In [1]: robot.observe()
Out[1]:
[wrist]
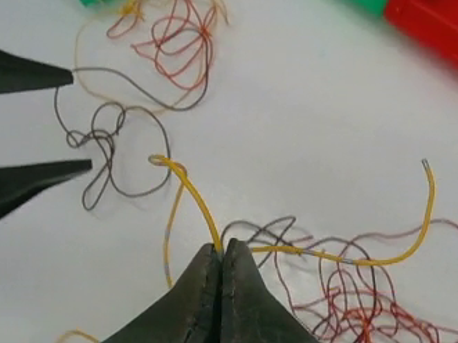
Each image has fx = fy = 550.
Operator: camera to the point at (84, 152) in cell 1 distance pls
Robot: 52.5 cm.
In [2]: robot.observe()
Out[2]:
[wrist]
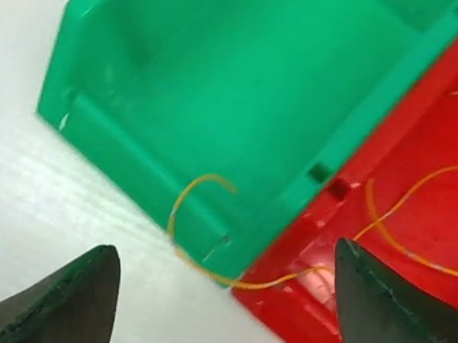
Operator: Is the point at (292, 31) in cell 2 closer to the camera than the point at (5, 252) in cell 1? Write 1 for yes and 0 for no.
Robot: 1
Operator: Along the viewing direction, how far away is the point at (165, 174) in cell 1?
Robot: 48.9 cm.
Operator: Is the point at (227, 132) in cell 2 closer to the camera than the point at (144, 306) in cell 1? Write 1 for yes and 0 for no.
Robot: 1
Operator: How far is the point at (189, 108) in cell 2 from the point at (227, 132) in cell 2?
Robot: 2.3 cm.
